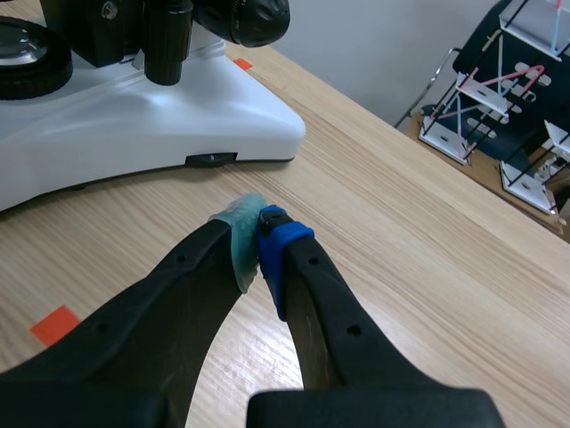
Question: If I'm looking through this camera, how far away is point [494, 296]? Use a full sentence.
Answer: The depth at point [494, 296] is 12.8 inches.

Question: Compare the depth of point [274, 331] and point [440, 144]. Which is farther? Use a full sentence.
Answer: Between point [274, 331] and point [440, 144], the more distant from the lens is point [440, 144].

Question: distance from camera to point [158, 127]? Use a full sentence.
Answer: The camera's distance to point [158, 127] comes out to 9.5 inches.

